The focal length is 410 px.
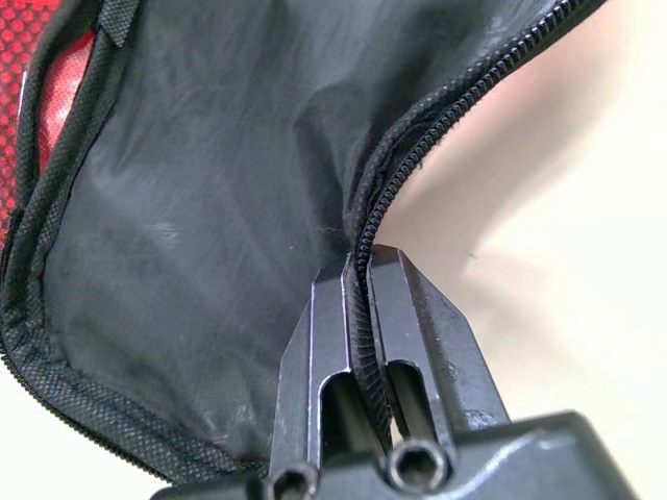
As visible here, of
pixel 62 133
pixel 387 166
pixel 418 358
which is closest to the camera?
pixel 418 358

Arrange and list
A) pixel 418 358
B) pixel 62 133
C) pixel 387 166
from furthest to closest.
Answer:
pixel 62 133 > pixel 387 166 > pixel 418 358

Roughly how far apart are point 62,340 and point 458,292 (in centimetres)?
11.1

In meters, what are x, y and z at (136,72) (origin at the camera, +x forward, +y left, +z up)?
(0.122, 0.058, 0.053)

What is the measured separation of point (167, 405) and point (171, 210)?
2.05 inches

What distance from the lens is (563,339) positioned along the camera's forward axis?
100mm

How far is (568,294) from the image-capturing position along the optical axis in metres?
0.10

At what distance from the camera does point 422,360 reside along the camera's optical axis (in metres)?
0.06

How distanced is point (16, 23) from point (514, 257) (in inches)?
6.90

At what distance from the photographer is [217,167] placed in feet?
0.37

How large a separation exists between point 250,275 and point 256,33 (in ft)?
0.22

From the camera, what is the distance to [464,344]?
6.3cm

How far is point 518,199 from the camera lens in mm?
108

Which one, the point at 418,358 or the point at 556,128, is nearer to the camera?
the point at 418,358

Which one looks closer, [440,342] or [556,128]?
[440,342]

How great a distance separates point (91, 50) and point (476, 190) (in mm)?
118

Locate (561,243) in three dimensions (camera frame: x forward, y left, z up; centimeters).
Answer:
(10.5, -6.0, 0.2)

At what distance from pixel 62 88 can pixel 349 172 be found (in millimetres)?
93

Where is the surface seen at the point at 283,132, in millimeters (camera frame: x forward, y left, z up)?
(108, 12, 31)

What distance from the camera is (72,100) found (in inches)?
4.75

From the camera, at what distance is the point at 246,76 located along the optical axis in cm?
11.4

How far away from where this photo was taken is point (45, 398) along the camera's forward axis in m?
0.12
